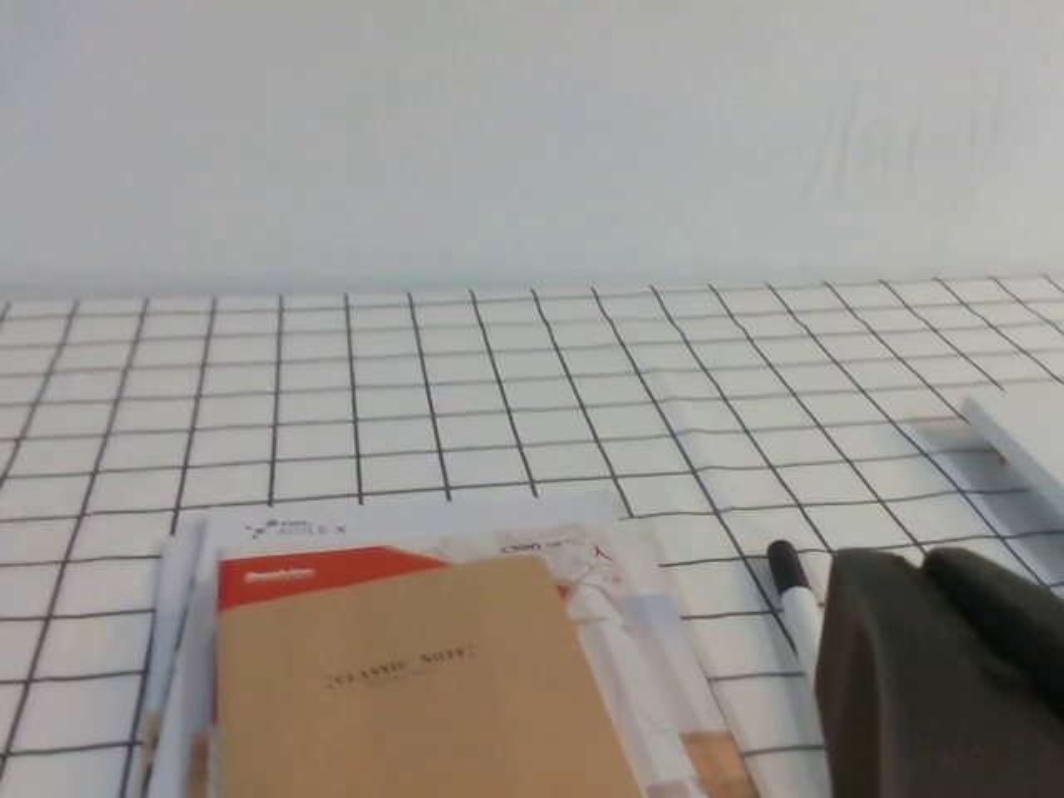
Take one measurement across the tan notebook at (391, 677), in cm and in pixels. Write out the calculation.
Physical span ~ 14.4 cm
Edge pixels: (218, 677), (592, 677)
Span in the image = 592 - 218 = 374 px
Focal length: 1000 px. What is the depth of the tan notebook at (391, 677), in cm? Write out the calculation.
Distance = focal length * physical span / span in the image = 1000 * 14.4 / 374 = 38.5 cm
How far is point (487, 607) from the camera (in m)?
0.420
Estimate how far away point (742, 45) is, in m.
0.709
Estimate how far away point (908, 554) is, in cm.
51.9
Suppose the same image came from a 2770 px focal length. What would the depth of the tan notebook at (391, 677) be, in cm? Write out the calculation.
Distance = focal length * physical span / span in the image = 2770 * 14.4 / 374 = 106.7 cm
